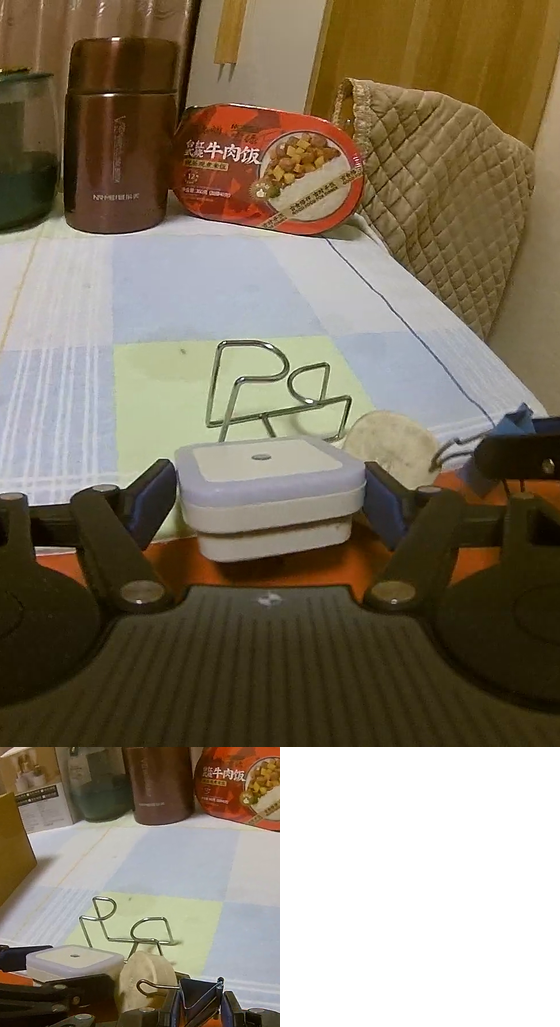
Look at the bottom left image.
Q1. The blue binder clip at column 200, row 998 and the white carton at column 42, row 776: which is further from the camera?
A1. The white carton.

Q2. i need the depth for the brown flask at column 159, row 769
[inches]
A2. 17.0 inches.

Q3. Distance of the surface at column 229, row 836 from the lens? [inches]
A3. 16.0 inches.

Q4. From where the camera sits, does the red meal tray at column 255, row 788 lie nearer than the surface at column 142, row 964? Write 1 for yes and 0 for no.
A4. 0

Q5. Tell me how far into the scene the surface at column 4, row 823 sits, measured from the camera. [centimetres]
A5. 38.6 centimetres.

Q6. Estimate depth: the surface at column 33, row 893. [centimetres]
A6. 39.0 centimetres.

